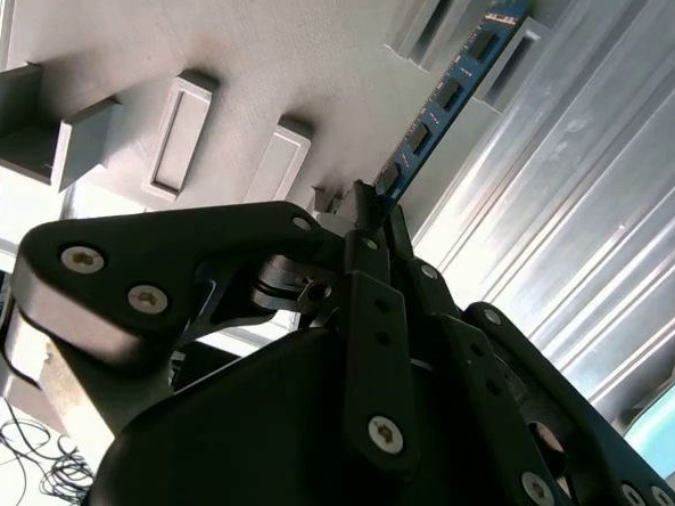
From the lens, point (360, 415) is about 7cm away.
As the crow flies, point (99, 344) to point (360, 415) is 4cm.
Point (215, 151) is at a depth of 22cm.
